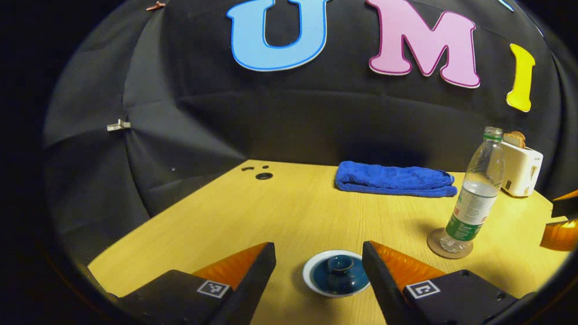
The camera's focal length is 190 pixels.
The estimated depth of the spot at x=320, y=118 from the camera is 54.6 cm.
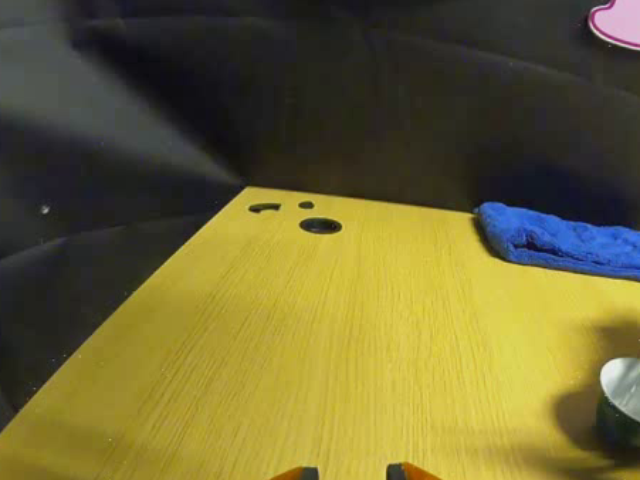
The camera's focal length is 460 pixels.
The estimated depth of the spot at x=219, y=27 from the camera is 55.3 cm.
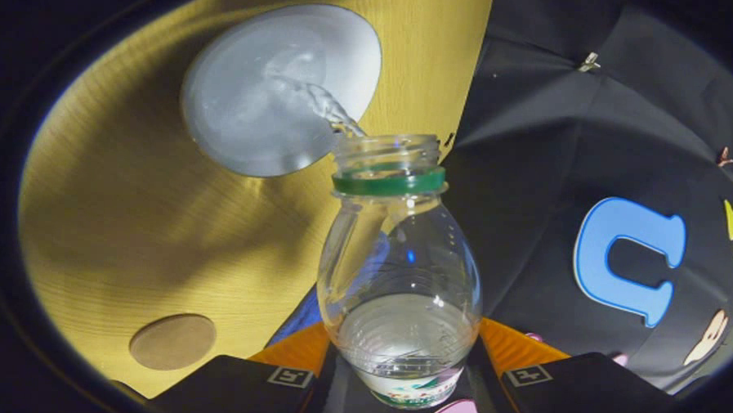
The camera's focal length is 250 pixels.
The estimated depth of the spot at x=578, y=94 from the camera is 36.9 cm.
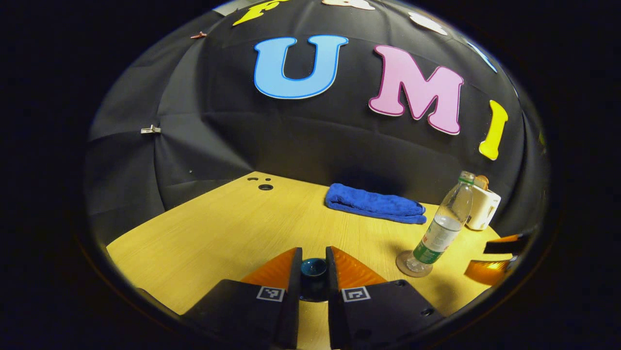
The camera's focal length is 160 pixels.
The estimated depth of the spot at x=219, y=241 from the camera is 26.2 cm.
